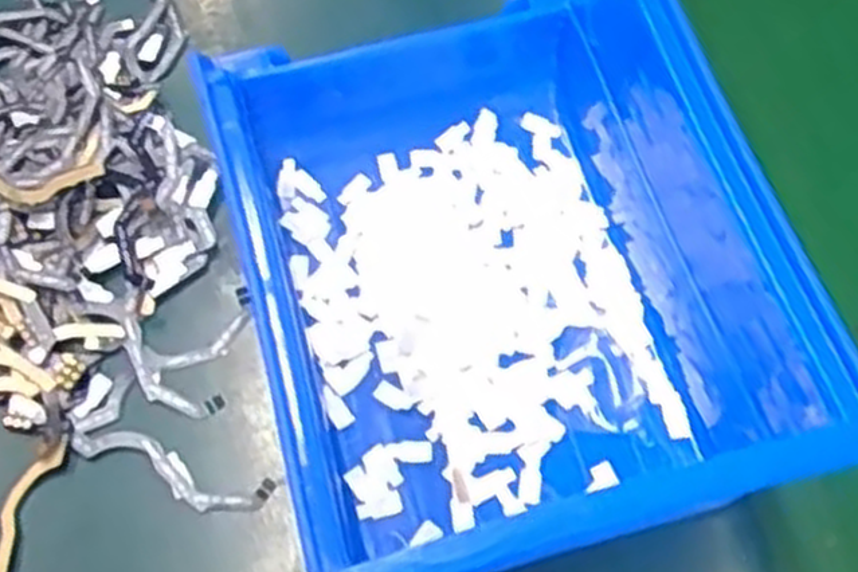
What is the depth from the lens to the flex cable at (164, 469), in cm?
24.9
